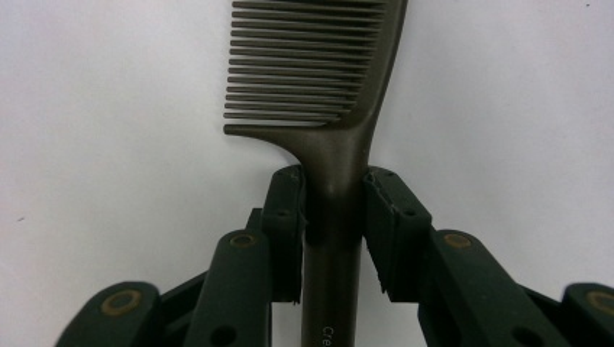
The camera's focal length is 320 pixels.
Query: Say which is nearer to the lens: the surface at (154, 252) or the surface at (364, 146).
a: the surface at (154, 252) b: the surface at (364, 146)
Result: b
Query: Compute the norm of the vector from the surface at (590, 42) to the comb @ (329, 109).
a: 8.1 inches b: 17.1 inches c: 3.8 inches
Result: c
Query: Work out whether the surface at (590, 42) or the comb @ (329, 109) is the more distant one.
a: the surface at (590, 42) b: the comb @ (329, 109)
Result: a
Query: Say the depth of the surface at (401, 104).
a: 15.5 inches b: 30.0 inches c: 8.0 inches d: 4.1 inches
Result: d
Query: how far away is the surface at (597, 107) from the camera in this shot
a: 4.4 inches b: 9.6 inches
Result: a
